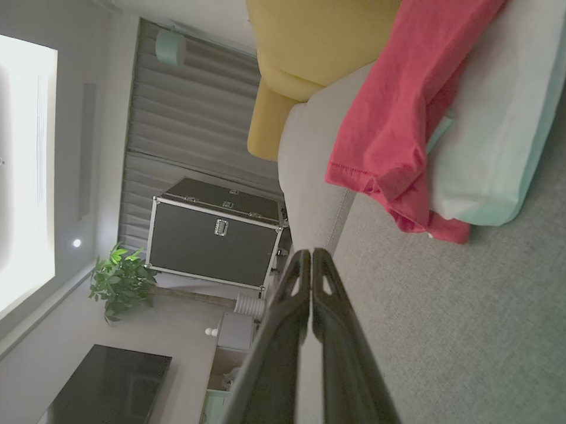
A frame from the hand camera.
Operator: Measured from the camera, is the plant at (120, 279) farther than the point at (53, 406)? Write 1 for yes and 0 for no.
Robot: 1
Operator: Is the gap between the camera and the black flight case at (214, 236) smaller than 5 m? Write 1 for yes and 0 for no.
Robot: 1
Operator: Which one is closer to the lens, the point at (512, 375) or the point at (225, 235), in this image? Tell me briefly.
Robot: Going with the point at (512, 375).
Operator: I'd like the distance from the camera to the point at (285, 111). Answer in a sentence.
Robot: The camera is 2.70 m from the point at (285, 111).
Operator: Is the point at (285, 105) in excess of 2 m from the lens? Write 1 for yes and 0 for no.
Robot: 1
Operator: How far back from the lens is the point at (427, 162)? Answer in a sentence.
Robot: The depth is 0.16 m.
